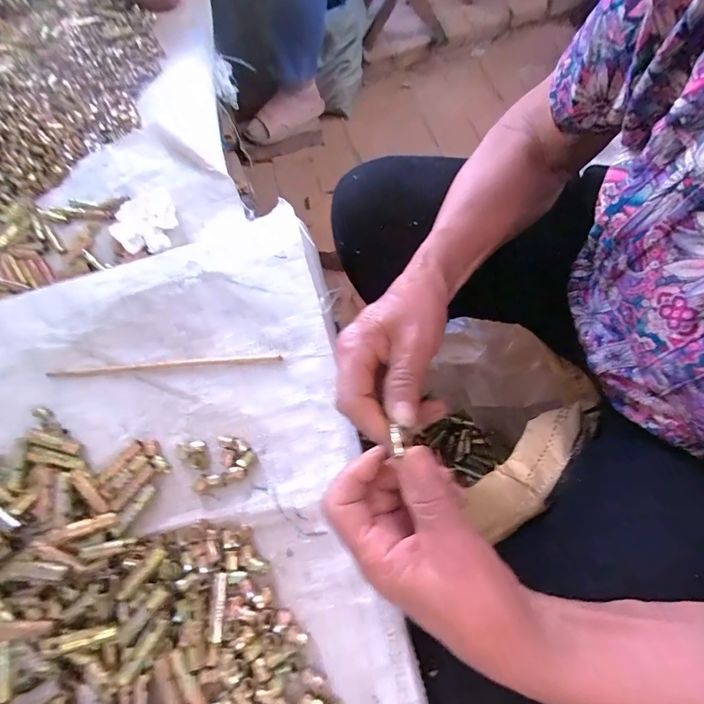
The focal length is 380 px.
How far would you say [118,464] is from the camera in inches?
12.15

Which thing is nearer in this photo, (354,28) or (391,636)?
(391,636)

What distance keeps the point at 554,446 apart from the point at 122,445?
1.296 ft

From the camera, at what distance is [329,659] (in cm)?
25.0

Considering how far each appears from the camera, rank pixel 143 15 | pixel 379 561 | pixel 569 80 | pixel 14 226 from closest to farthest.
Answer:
pixel 379 561
pixel 569 80
pixel 14 226
pixel 143 15

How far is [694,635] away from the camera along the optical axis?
0.208 meters

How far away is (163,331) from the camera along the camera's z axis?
0.350 m

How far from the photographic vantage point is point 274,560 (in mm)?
278

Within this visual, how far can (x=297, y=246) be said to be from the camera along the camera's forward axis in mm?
352

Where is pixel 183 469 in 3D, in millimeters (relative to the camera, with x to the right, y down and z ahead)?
(-135, 94, 309)

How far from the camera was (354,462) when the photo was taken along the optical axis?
218mm

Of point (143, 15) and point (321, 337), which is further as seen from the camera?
point (143, 15)

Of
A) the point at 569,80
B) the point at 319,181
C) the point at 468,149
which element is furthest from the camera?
the point at 468,149

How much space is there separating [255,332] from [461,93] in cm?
152.6

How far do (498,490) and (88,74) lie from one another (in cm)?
72.0

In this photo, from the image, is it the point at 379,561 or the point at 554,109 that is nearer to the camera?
the point at 379,561

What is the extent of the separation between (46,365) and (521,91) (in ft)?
5.976

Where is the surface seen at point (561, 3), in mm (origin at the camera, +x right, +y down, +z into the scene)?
(713, -1188, 1309)

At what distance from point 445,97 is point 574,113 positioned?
136.8 centimetres

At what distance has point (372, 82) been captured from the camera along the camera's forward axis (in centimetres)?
126.4

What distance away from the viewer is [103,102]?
0.513 m

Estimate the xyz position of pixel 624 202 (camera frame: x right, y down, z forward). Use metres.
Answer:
(0.175, -0.096, 0.246)

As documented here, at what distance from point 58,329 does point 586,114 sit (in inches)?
19.12
